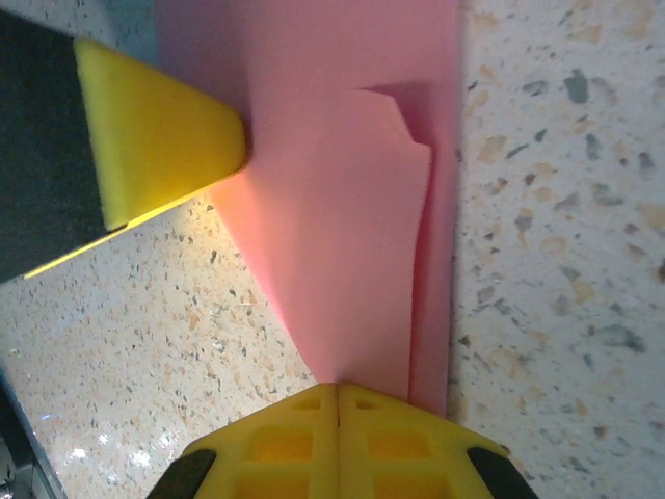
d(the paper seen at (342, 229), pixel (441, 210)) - 0.022 m
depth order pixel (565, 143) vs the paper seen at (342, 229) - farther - the paper seen at (342, 229)
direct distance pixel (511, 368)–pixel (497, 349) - 0.004 m
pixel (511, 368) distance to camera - 0.071 m
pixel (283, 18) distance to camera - 0.094 m
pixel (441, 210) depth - 0.076 m
